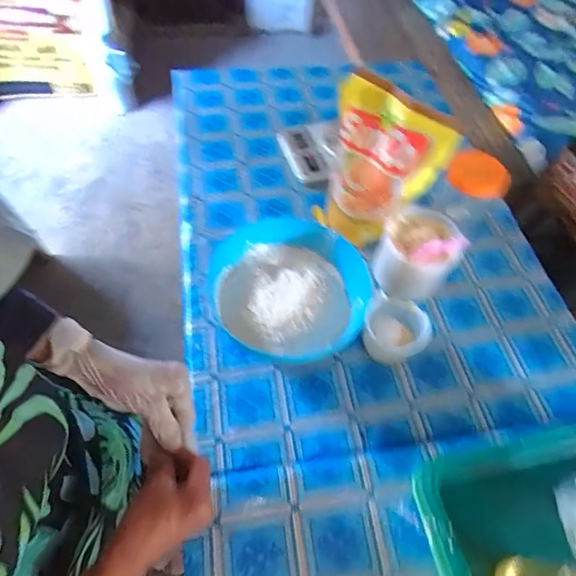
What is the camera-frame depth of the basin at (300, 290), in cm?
68.2
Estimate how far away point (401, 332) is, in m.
0.62
